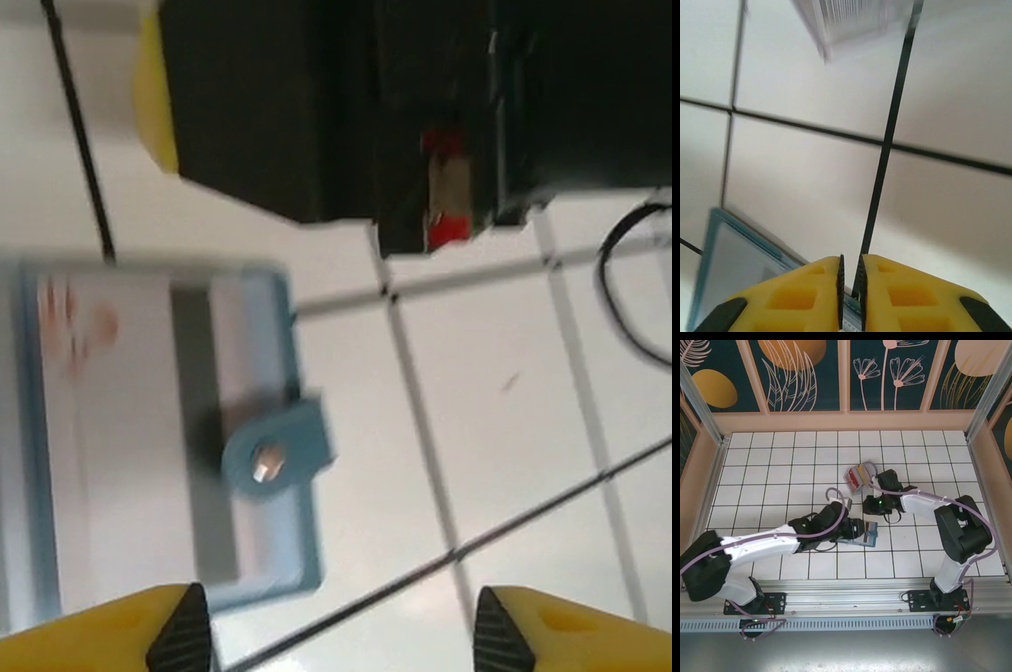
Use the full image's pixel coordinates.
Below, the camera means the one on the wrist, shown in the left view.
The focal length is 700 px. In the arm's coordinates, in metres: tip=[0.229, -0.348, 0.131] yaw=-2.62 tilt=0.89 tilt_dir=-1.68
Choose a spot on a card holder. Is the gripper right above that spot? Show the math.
Card holder: at (123, 432)
Going straight down, the gripper lands at: (88, 569)
Gap right in the image ~ 0.007 m
Gap up in the image ~ 0.035 m
Image right, in the arm's axes = (cos(yaw), sin(yaw)) = (cos(-2.62), sin(-2.62)) = (-0.867, -0.498)
Image up, in the arm's axes = (-sin(yaw), cos(yaw)) = (0.498, -0.867)
Move = gap right * image right + gap up * image up = 0.007 * (-0.867, -0.498) + 0.035 * (0.498, -0.867) = (0.011, -0.034) m
Target = tip + move = (0.229, -0.348) + (0.011, -0.034) = (0.240, -0.382) m
Length of the move = sqrt(0.011**2 + (-0.034)**2) = 0.036 m
Lined up (within 0.02 m)? 0.036 >= 0.02, so no
